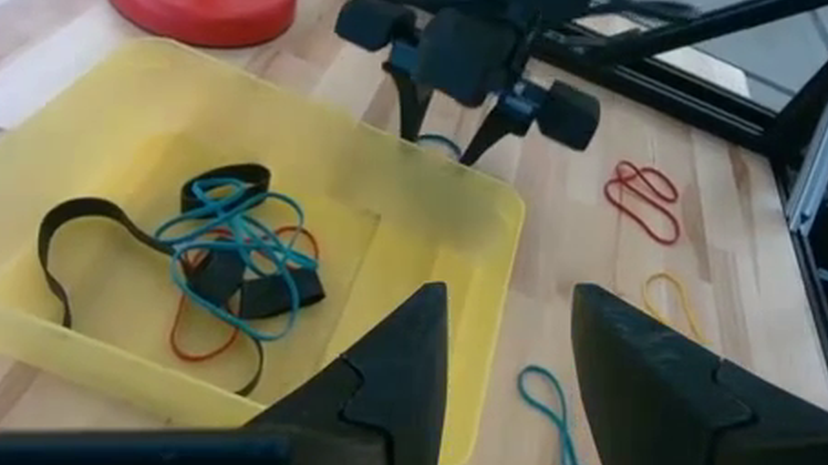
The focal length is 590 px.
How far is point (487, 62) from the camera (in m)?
0.332
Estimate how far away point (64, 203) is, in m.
0.314
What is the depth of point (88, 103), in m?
0.321
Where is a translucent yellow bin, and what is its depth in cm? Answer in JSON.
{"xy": [165, 117], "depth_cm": 38.2}
